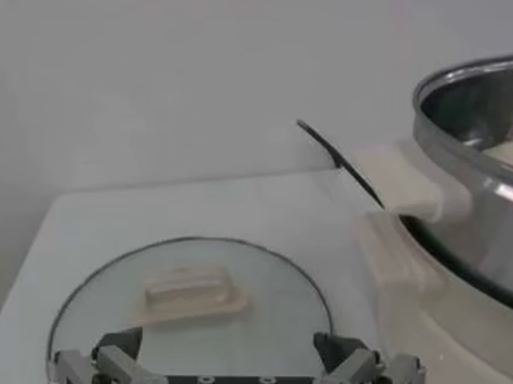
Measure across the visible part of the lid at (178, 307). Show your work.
Physical size ≈ 27.9 cm
Edges: (62, 307), (327, 307)
Size in the image = 327 - 62 = 265 px
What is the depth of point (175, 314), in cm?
40.8
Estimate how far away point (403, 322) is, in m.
0.341
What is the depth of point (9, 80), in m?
0.566
